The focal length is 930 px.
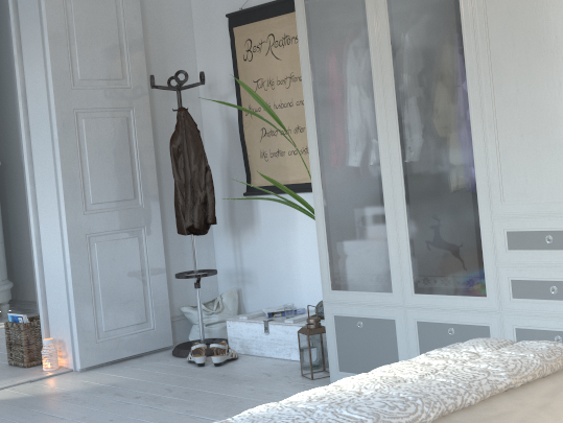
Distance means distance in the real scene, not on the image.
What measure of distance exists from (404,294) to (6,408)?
2031 millimetres

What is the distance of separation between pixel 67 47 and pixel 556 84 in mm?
2892

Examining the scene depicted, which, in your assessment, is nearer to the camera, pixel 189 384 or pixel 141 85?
pixel 189 384

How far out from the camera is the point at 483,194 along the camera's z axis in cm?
370

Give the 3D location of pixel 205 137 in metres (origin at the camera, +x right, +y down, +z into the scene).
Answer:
(-0.50, -0.48, 6.01)

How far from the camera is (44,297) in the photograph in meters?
5.47

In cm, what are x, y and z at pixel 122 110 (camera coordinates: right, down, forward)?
(-95, -60, 547)

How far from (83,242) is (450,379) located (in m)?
3.69

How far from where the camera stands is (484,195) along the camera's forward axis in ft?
12.1

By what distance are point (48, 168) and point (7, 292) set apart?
109 inches

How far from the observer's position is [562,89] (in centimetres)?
342

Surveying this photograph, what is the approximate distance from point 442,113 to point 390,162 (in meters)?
2.46

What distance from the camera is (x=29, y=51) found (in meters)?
5.30

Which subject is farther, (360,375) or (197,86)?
(197,86)

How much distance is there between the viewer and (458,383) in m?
1.84

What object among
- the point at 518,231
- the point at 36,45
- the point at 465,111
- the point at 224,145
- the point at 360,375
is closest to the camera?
the point at 360,375

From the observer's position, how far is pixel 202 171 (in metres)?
5.34

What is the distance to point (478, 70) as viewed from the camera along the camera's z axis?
3.65 m

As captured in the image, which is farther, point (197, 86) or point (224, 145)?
point (224, 145)

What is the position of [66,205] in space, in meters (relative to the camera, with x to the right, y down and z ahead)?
(-1.21, -0.04, 5.18)

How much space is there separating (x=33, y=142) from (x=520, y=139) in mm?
2969

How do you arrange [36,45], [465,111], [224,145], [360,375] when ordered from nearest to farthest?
[360,375] < [36,45] < [224,145] < [465,111]

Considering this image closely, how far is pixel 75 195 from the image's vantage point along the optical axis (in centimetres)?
523
